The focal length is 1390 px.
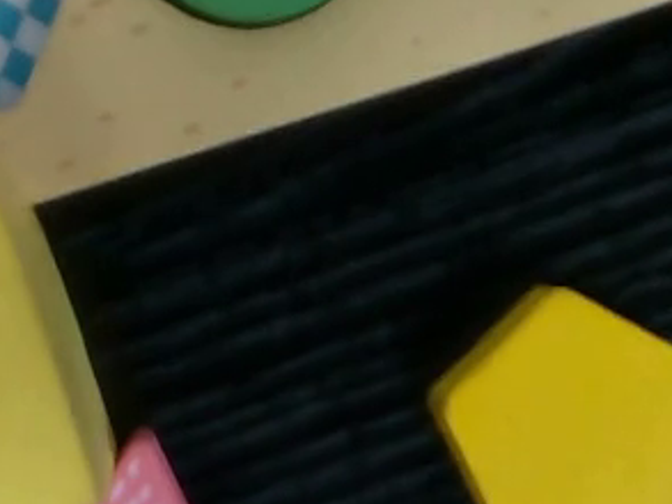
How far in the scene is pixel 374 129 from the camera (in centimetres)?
18.7

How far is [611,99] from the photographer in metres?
0.191

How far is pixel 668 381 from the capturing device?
0.179 metres

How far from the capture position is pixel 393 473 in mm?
189

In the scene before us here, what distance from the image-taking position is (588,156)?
0.191m

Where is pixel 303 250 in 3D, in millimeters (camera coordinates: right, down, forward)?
(-4, 0, 186)

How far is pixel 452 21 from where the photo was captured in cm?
18.3

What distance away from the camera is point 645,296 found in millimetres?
192

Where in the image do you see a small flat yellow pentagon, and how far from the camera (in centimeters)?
(572,422), 17.7 centimeters

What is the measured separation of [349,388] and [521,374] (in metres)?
0.025

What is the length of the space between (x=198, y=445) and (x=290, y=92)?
0.048 m

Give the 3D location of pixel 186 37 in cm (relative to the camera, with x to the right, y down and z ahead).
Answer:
(-1.9, -2.7, 17.9)

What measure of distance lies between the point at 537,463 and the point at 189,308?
0.164ft

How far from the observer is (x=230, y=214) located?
0.605ft

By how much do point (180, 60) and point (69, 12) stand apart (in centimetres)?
1.5
